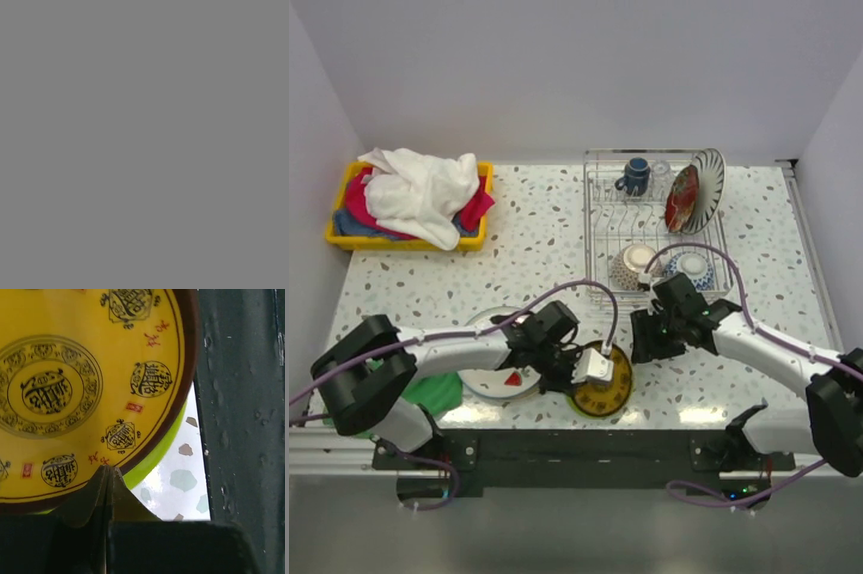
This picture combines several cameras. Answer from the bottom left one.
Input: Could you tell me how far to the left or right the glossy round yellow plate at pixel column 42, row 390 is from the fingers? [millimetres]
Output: left by 40 millimetres
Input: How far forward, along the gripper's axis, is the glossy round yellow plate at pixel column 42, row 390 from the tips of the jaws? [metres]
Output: around 0.032 metres
